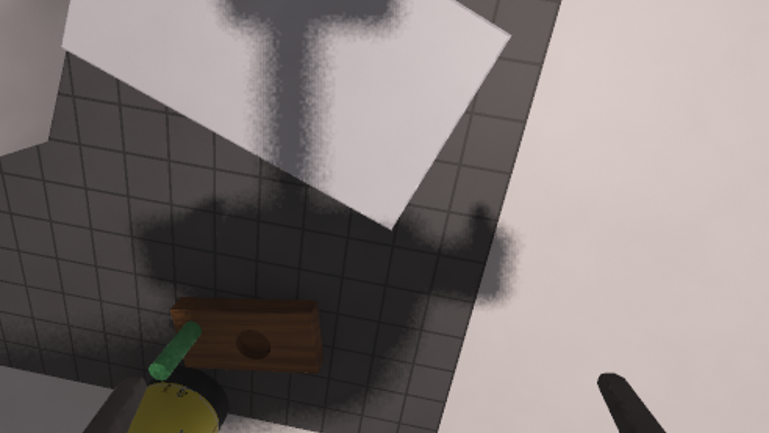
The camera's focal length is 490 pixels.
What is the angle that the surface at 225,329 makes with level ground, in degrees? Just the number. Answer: 0
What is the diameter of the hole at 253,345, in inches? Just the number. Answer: 0.7
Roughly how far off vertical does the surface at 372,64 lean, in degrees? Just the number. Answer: 90
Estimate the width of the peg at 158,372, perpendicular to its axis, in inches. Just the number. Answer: 0.4
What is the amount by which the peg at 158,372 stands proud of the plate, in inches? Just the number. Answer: 1.4
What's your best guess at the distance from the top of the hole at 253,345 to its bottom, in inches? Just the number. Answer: 0.3
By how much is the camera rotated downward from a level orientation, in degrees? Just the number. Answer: 68
